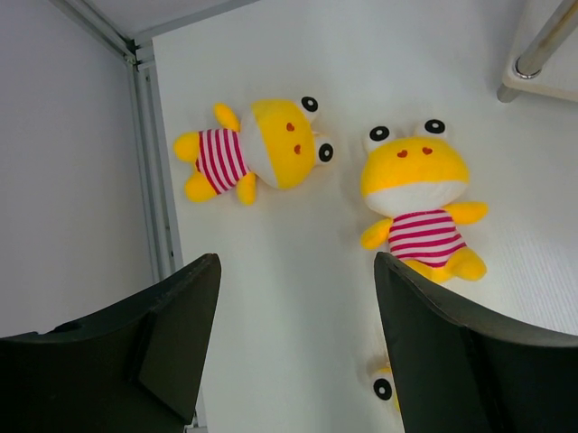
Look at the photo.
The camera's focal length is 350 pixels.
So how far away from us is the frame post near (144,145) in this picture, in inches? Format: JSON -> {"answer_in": 23}
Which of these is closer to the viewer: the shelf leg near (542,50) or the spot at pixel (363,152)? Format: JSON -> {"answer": "shelf leg near (542,50)"}
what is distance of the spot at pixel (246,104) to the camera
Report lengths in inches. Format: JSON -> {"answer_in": 21}
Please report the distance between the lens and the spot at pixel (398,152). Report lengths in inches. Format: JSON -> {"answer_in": 16}
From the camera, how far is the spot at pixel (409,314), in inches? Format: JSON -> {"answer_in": 4}
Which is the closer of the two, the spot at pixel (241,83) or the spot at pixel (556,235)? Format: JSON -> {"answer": "spot at pixel (556,235)"}
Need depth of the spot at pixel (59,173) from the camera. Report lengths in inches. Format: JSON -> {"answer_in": 17}
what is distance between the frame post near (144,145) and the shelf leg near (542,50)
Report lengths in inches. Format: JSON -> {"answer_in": 22}
